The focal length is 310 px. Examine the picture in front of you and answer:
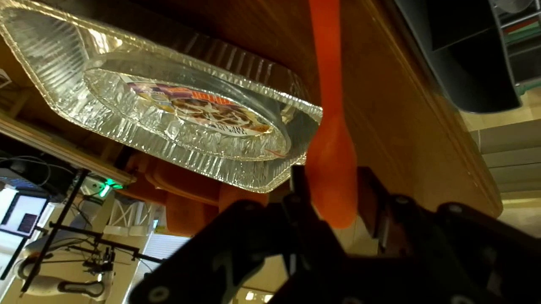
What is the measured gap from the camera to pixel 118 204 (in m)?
2.984

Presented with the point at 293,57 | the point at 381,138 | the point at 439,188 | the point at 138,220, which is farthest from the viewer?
the point at 138,220

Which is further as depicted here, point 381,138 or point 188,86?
point 381,138

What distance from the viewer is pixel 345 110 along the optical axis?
0.377m

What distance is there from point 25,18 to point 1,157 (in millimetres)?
1767

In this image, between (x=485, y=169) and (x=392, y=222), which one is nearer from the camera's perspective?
(x=392, y=222)

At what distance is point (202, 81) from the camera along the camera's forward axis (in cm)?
25.8

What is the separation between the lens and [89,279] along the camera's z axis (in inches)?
80.41

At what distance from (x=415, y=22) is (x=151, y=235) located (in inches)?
113.14

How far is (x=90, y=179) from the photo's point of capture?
1.840 metres

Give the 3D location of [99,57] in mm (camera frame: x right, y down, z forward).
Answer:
(-158, -87, 282)

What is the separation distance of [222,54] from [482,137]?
1.027 meters

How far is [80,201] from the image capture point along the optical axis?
73.14 inches

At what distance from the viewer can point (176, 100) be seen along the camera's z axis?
1.266ft

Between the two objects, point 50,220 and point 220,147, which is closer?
point 220,147

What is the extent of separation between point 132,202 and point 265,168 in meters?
2.812

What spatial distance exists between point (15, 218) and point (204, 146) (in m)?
1.836

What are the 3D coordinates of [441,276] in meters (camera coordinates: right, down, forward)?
(0.042, 0.031, 0.077)

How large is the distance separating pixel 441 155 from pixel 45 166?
1920mm

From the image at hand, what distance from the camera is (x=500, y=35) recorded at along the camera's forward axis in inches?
9.53

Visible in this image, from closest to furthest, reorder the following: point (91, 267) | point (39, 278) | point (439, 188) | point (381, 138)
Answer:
point (381, 138), point (439, 188), point (39, 278), point (91, 267)

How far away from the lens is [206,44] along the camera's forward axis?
0.923ft

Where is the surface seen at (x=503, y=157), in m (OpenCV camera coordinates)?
(0.684, 0.012, 0.922)
